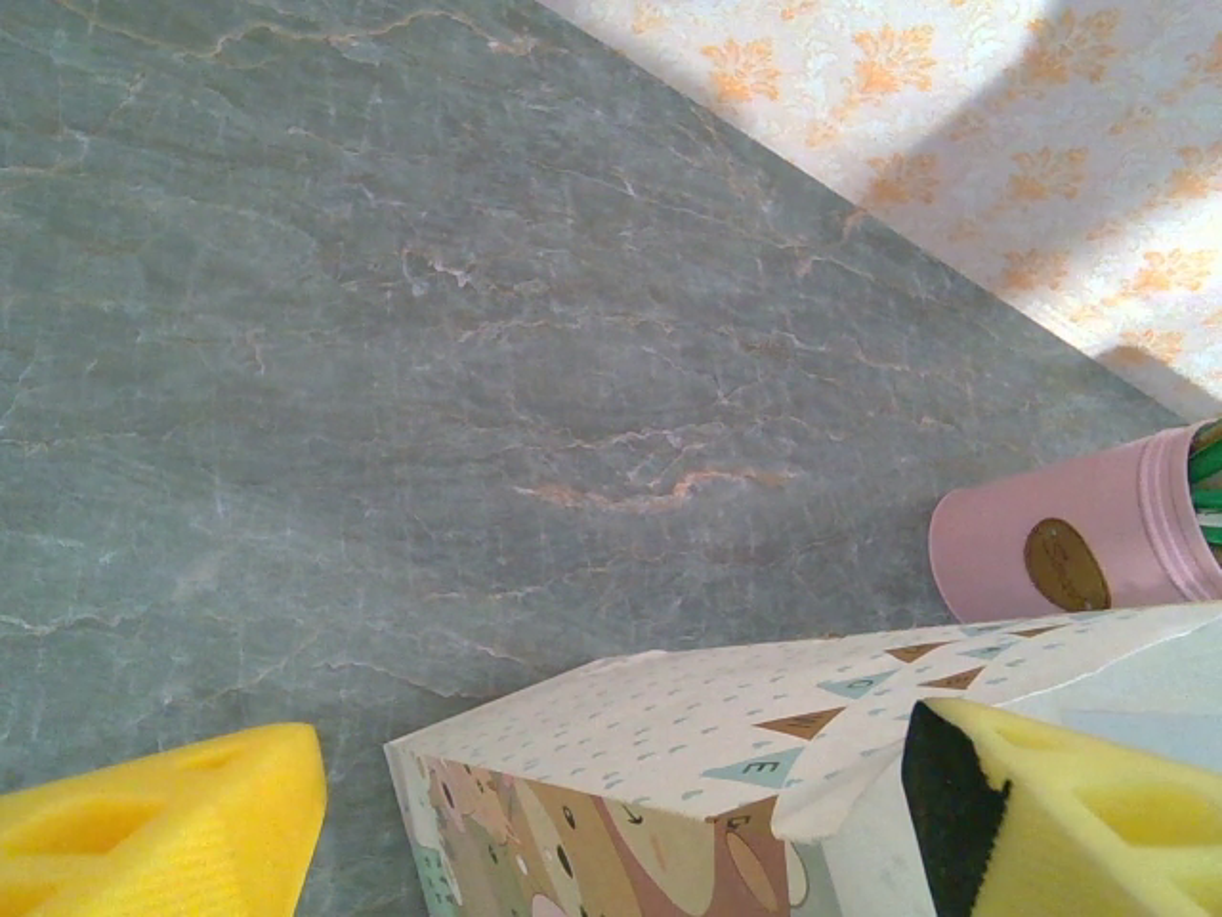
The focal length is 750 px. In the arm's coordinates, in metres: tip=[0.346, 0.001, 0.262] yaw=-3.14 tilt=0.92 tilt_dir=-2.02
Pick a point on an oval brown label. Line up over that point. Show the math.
Oval brown label: at (1062, 568)
Going straight down, the gripper lands at: (311, 734)
Error right in the picture: about 0.372 m
Error up in the picture: about 0.083 m
Picture right, in the arm's axes = (cos(yaw), sin(yaw)) = (cos(-3.14), sin(-3.14)) = (-1.000, -0.002)
Picture up, in the arm's axes = (-sin(yaw), cos(yaw)) = (0.002, -1.000)
Move = error right * picture right + error up * picture up = 0.372 * (-1.000, -0.002) + 0.083 * (0.002, -1.000) = (-0.372, -0.084) m
Goal = tip + move = (0.346, 0.001) + (-0.372, -0.084) = (-0.026, -0.083) m
Length of the move = sqrt((-0.372)^2 + (-0.084)^2) = 0.381 m
Lined up to begin with (within 0.02 m)? 0.381 >= 0.02, so no
